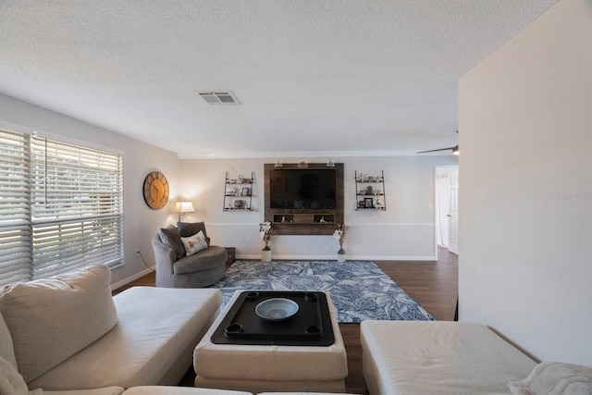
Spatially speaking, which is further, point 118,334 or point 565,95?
point 118,334

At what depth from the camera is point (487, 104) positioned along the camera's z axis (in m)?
1.48

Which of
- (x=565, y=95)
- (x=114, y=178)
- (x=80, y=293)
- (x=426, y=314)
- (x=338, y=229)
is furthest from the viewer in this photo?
(x=338, y=229)

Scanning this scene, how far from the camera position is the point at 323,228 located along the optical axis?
15.6ft

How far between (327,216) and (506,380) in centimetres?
378

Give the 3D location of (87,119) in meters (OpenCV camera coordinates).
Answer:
(-2.59, -0.97, 2.75)

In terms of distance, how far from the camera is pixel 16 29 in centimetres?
124

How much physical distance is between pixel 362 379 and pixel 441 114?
2.76 metres

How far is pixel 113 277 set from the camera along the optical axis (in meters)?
3.24

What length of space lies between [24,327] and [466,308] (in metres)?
2.74

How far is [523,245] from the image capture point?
1.25 meters

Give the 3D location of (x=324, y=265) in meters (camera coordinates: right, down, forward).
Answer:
(0.55, 1.33, 4.29)

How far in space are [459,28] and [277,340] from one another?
2.10 m

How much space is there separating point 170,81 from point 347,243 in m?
4.12

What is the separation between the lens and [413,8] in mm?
1108

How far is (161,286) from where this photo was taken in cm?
319

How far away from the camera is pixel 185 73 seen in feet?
5.56

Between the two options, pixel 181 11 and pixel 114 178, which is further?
pixel 114 178

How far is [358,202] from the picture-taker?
4723 millimetres

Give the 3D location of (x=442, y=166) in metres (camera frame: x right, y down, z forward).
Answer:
(3.09, -0.64, 4.66)

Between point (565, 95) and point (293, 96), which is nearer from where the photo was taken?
point (565, 95)

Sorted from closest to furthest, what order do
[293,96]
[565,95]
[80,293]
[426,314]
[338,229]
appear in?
1. [565,95]
2. [80,293]
3. [293,96]
4. [426,314]
5. [338,229]

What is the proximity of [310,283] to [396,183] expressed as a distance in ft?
9.22
